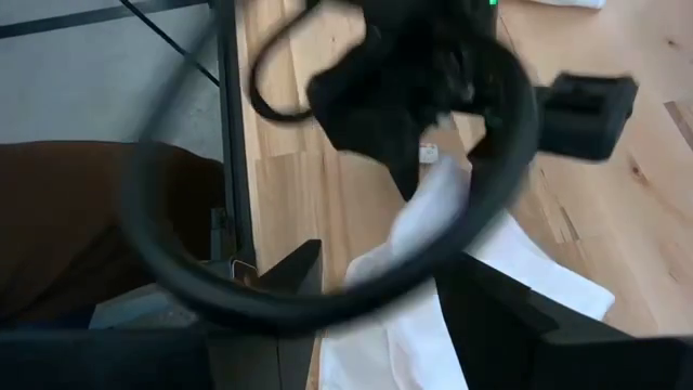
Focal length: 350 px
[request] How far in front of the tool tip does the white cloth @ 391,353 sit along the gripper's pointing direction, ignoring sideways offset?
[reply] 0.094 m
[request] The gripper must shift which way to line up with the white cloth @ 391,353, left or right?
[reply] Right
